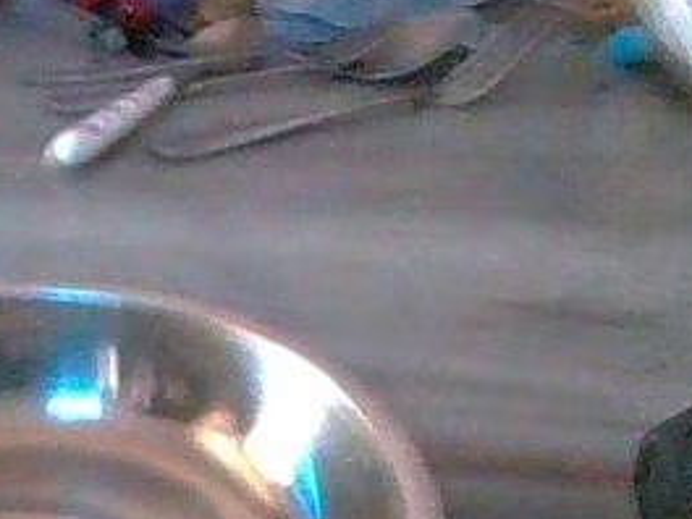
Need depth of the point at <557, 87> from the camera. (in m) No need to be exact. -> Somewhere near 0.47 m.
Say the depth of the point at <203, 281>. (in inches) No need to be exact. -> The point at <203, 281> sits about 11 in away.
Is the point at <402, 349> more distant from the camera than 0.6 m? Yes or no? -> no
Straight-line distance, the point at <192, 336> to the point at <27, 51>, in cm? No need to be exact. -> I'd say 29 cm.
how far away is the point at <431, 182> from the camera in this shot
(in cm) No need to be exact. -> Looks like 37 cm.
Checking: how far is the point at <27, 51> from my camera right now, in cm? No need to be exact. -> Its depth is about 46 cm.
